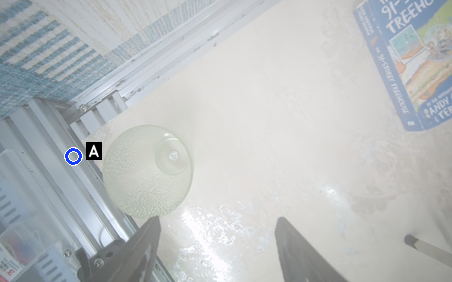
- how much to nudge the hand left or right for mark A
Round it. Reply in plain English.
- Probably 21 cm to the left.
